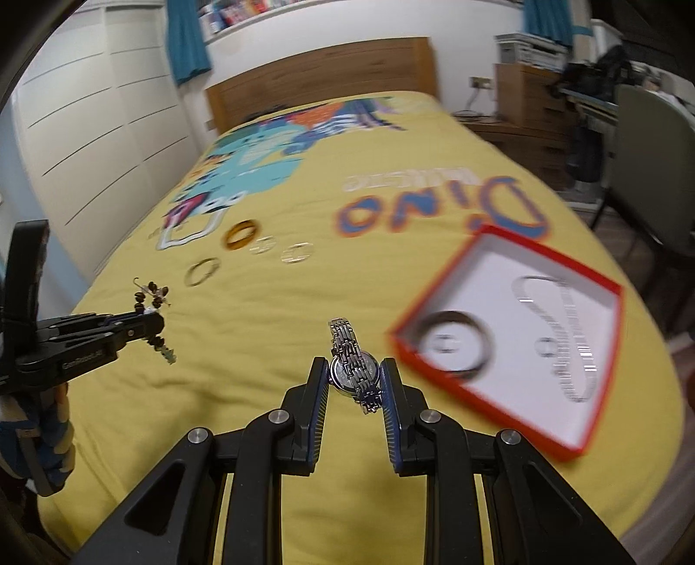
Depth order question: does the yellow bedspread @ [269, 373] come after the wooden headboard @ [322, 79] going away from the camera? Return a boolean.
false
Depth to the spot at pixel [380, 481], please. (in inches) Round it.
7 in
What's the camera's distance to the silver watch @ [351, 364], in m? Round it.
0.11 m
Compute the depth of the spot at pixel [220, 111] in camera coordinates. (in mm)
1420 mm
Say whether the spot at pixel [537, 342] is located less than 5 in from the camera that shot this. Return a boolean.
false
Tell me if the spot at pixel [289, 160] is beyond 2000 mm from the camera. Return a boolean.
false
